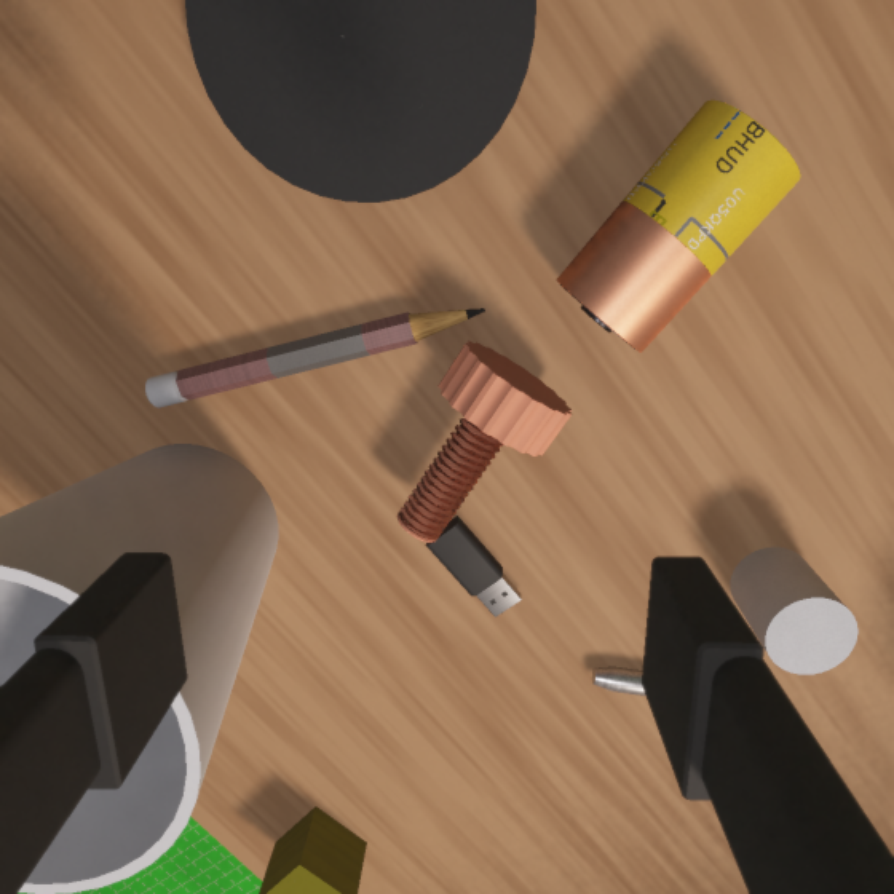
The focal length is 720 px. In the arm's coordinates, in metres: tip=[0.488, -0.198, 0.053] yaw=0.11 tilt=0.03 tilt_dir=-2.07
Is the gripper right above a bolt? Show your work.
Bolt: at (498, 412)
Spot straight below the gripper: (448, 405)
Gap right in the picture ≈ 0.015 m
Gap up in the picture ≈ 0.008 m
Picture right, in the arm's axes = (cos(yaw), sin(yaw)) = (cos(0.11), sin(0.11)) = (0.994, 0.110)
Picture up, in the arm's axes = (-sin(yaw), cos(yaw)) = (-0.110, 0.994)
Move = gap right × picture right + gap up × picture up = 0.015 × (0.994, 0.110) + 0.008 × (-0.110, 0.994) = (0.014, 0.010) m
Goal = tip + move = (0.488, -0.198) + (0.014, 0.010) = (0.502, -0.188) m
Distance to move = √(0.014² + 0.010²) = 0.017 m
Lined up (within 0.02 m)? 0.017 < 0.02, so yes
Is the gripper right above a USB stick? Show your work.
USB stick: at (474, 567)
Spot straight below the gripper: (448, 405)
Gap right in the picture ≈ 0.009 m
Gap up in the picture ≈ -0.056 m
Picture right, in the arm's axes = (cos(yaw), sin(yaw)) = (cos(0.11), sin(0.11)) = (0.994, 0.110)
Picture up, in the arm's axes = (-sin(yaw), cos(yaw)) = (-0.110, 0.994)
Move = gap right × picture right + gap up × picture up = 0.009 × (0.994, 0.110) + (-0.056) × (-0.110, 0.994) = (0.015, -0.055) m
Goal = tip + move = (0.488, -0.198) + (0.015, -0.055) = (0.503, -0.253) m
Distance to move = √(0.015² + (-0.055)²) = 0.057 m
Lined up (within 0.02 m)? 0.057 ≥ 0.02, so no
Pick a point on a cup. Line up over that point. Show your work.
Cup: at (216, 615)
Spot straight below the gripper: (448, 405)
Gap right in the picture ≈ -0.055 m
Gap up in the picture ≈ -0.032 m
Picture right, in the arm's axes = (cos(yaw), sin(yaw)) = (cos(0.11), sin(0.11)) = (0.994, 0.110)
Picture up, in the arm's axes = (-sin(yaw), cos(yaw)) = (-0.110, 0.994)
Move = gap right × picture right + gap up × picture up = -0.055 × (0.994, 0.110) + (-0.032) × (-0.110, 0.994) = (-0.051, -0.038) m
Goal = tip + move = (0.488, -0.198) + (-0.051, -0.038) = (0.437, -0.236) m
Distance to move = √((-0.051)² + (-0.038)²) = 0.064 m
Lined up already (within 0.02 m)? 0.064 ≥ 0.02, so no
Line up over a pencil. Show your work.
Pencil: at (300, 356)
Spot straight below the gripper: (448, 405)
Gap right in the picture ≈ -0.046 m
Gap up in the picture ≈ 0.018 m
Picture right, in the arm's axes = (cos(yaw), sin(yaw)) = (cos(0.11), sin(0.11)) = (0.994, 0.110)
Picture up, in the arm's axes = (-sin(yaw), cos(yaw)) = (-0.110, 0.994)
Move = gap right × picture right + gap up × picture up = -0.046 × (0.994, 0.110) + 0.018 × (-0.110, 0.994) = (-0.048, 0.013) m
Goal = tip + move = (0.488, -0.198) + (-0.048, 0.013) = (0.440, -0.185) m
Distance to move = √((-0.048)² + 0.013²) = 0.050 m
Lined up already (within 0.02 m)? 0.050 ≥ 0.02, so no
